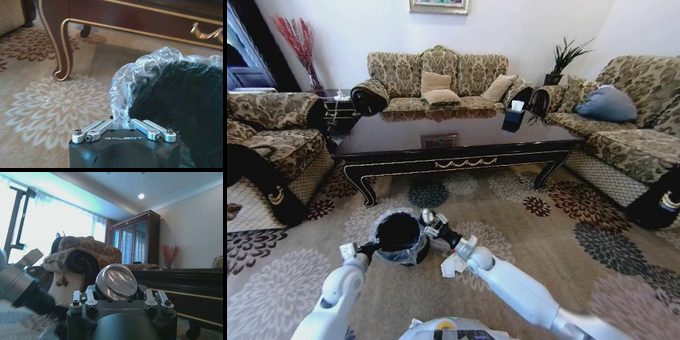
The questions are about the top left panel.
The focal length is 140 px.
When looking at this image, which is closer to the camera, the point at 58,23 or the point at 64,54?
the point at 58,23

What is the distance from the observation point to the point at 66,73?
0.70 m

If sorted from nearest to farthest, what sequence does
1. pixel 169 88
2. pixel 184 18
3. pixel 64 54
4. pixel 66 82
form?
pixel 169 88 → pixel 184 18 → pixel 64 54 → pixel 66 82

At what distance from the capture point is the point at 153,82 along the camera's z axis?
210 mm

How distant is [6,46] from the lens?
91.1cm

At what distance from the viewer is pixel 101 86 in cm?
75.1

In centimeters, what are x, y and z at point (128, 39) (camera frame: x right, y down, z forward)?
(18.3, -49.8, 147.7)

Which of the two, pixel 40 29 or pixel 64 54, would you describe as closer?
pixel 64 54

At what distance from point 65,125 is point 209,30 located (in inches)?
27.64

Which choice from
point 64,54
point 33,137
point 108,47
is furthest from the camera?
point 108,47

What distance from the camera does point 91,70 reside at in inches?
33.82

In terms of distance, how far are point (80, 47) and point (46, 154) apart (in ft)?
2.80

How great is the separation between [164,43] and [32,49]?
1.34m

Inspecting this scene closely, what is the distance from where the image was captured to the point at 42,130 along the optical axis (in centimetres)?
49.4

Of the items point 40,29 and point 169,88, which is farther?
point 40,29

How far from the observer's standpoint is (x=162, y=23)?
54.8 cm

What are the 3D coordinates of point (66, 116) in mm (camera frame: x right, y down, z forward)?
(-187, 123, 558)

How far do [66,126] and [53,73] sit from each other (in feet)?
1.03

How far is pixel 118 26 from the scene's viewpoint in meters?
0.56

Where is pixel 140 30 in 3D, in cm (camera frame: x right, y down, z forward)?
(11.7, -22.9, 57.0)

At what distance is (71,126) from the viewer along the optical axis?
1.728ft

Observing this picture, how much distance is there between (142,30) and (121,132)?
521 mm

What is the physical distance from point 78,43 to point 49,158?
0.94 m
